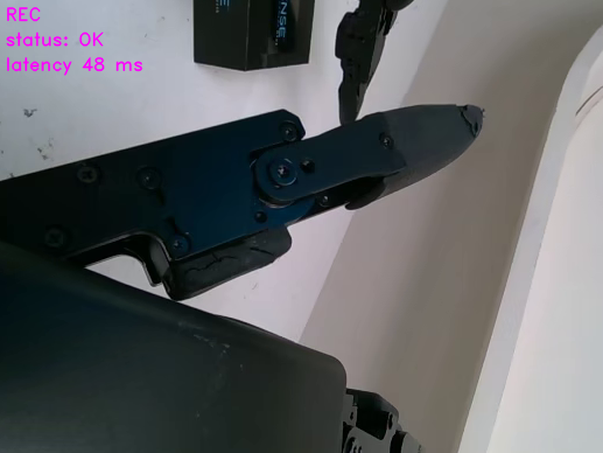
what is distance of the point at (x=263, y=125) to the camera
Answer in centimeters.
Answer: I'd say 8.9 cm.
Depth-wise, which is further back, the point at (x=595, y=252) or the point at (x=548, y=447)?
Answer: The point at (x=595, y=252), it's more distant.
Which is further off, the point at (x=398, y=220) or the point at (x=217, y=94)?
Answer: The point at (x=398, y=220), by depth.
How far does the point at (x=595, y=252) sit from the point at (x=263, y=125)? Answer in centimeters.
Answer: 63.8 cm or so.
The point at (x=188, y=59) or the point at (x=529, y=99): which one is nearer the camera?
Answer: The point at (x=188, y=59) is closer to the camera.
